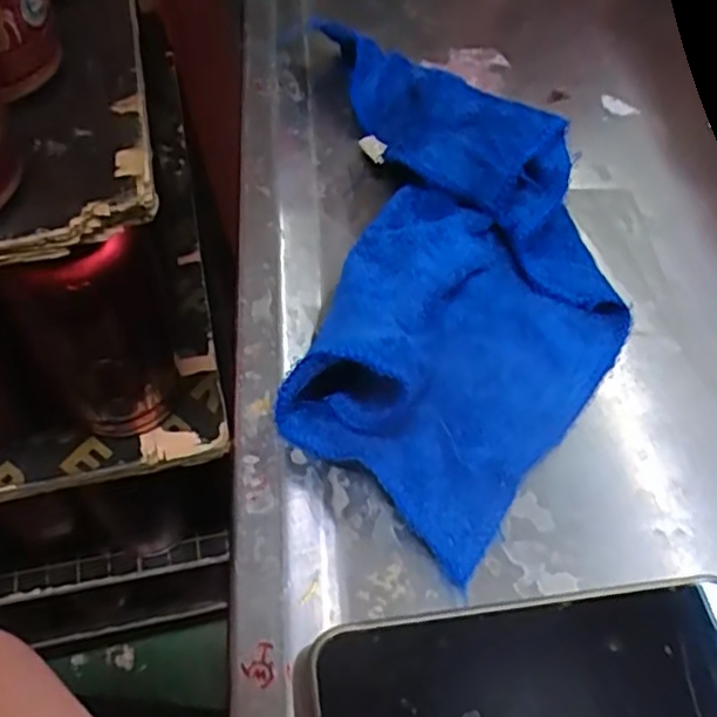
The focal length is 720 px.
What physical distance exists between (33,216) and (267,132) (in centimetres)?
14.4

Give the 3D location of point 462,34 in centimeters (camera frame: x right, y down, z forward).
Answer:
(7.8, -24.4, 53.9)

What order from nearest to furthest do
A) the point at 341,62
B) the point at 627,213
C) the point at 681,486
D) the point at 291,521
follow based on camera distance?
the point at 291,521 → the point at 681,486 → the point at 627,213 → the point at 341,62

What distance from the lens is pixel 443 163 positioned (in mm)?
358

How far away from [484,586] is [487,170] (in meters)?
0.200

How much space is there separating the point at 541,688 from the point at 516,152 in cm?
23.6

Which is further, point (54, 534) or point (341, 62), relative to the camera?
point (54, 534)

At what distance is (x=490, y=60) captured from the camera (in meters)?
0.466

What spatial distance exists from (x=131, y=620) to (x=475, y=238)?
633mm

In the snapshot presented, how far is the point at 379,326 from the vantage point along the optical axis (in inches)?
10.98

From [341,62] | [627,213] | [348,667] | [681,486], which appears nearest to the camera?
[348,667]

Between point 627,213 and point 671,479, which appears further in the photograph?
point 627,213

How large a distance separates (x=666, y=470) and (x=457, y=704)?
0.135m

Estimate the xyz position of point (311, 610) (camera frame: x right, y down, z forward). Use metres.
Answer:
(-0.017, 0.088, 0.250)

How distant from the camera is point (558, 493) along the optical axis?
286mm

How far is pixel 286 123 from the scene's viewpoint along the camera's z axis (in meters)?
0.399

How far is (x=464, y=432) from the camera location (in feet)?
0.963

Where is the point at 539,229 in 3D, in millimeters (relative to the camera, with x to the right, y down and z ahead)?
(89, -64, 352)

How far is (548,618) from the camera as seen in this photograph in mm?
247

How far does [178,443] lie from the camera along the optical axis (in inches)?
18.68

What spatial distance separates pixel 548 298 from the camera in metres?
0.343

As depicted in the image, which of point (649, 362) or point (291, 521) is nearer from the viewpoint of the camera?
point (291, 521)

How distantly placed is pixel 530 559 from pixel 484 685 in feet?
0.178
